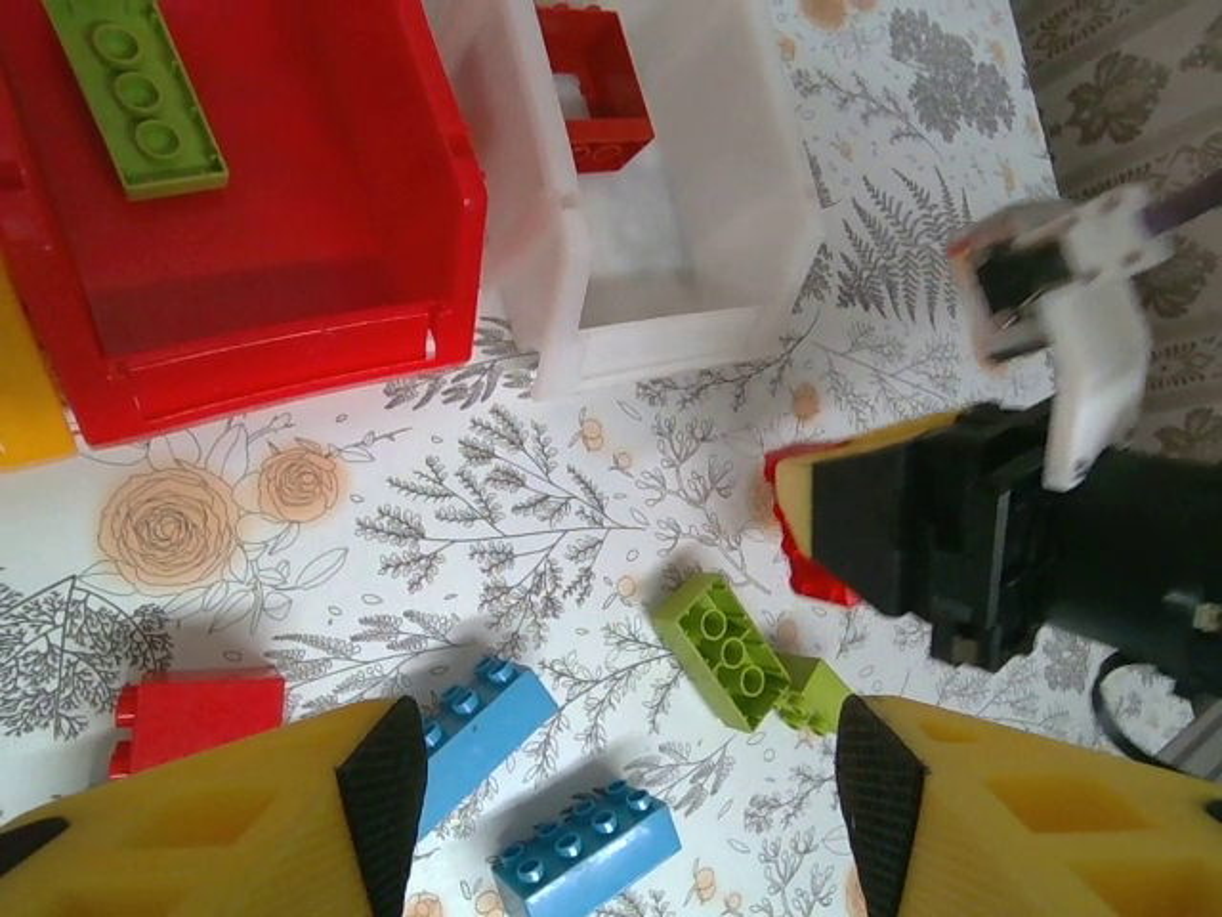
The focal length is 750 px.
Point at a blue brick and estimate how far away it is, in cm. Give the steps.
Location: (489, 715)
Endpoints: (437, 713), (492, 771)
Size in the image = √((492 - 437)² + (771 - 713)²) = 80 px
Actual size ≈ 2.8 cm
Distance = focal length · actual size / size in the image = 750 · 2.8 / 80 = 26.2 cm
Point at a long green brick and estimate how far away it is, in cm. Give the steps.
Location: (117, 42)
Endpoints: (92, 111), (185, 71)
Size in the image = √((185 - 92)² + (111 - 71)²) = 101 px
Actual size ≈ 3.2 cm
Distance = focal length · actual size / size in the image = 750 · 3.2 / 101 = 23.8 cm
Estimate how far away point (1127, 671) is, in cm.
51.2
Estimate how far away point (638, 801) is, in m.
0.282
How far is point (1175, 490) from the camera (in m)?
0.190
